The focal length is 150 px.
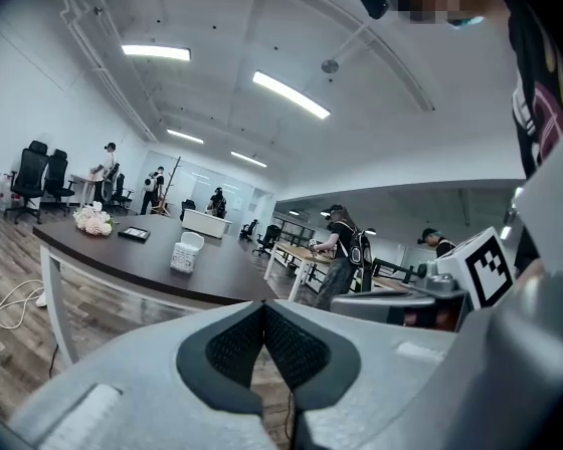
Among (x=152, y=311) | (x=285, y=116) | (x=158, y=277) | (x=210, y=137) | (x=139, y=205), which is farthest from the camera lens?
(x=210, y=137)

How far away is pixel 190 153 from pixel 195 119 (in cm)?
122.3

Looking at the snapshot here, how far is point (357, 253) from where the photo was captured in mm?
1570

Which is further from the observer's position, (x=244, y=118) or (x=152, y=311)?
(x=244, y=118)

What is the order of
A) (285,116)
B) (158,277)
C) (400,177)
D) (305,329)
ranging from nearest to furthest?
(305,329)
(158,277)
(400,177)
(285,116)

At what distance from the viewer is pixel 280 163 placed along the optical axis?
5.572 meters

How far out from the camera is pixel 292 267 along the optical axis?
3494 mm

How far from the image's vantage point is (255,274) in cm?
61.1

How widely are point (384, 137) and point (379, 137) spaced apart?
4.44 inches

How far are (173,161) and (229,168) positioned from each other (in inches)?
80.95

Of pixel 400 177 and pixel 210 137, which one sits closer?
pixel 400 177

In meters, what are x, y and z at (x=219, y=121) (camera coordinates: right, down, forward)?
(-1.843, -3.242, 3.914)

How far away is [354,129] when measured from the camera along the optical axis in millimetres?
2767

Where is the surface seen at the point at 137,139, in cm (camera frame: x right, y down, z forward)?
(-459.9, -285.0, 326.5)

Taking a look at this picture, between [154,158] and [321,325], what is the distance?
6.487 m

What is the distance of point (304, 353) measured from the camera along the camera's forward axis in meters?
0.061

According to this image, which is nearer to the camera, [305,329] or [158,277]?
[305,329]

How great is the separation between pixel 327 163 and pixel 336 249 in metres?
2.910

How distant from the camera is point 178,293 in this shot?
0.998 feet

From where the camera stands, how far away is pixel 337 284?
5.394 ft

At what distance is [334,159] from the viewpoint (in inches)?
142.16

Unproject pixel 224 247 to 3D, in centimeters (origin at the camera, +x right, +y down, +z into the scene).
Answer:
(-35.5, 14.3, 90.5)

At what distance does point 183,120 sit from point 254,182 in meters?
3.354
